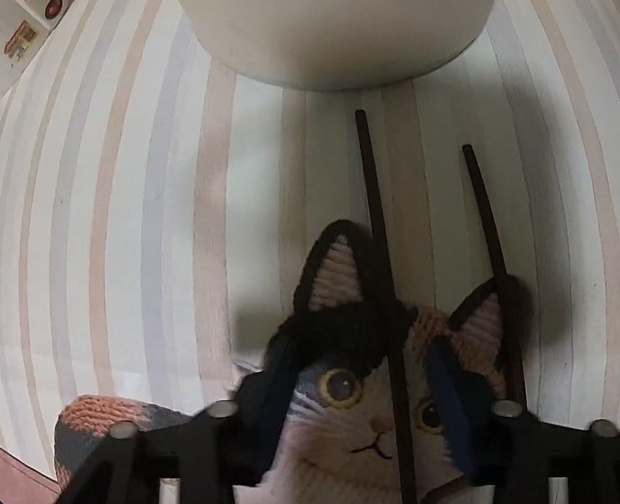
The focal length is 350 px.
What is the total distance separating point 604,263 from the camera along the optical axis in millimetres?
114

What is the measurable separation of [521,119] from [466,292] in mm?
85

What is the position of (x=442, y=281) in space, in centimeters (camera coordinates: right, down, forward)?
(5.1, 1.2, 12.6)

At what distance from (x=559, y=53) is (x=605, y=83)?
1.30 inches

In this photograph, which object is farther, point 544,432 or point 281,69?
point 281,69

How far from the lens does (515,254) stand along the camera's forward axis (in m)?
0.121

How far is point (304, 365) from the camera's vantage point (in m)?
0.130

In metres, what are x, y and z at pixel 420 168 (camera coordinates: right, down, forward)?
(0.044, -0.034, 0.131)

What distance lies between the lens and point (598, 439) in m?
0.046

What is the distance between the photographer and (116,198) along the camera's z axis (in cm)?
14.6

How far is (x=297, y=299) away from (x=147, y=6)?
0.204 m

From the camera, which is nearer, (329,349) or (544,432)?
(544,432)

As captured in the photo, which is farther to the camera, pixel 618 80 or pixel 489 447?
pixel 618 80

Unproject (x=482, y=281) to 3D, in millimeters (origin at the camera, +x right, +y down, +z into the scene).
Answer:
(68, 12, 123)

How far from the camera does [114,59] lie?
0.515 ft

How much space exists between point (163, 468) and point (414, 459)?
104 millimetres

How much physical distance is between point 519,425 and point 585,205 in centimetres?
11.7

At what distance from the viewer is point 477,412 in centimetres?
6.7

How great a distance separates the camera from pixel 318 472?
0.124 m

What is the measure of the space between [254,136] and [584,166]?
0.505ft

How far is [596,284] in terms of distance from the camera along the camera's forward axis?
0.374ft
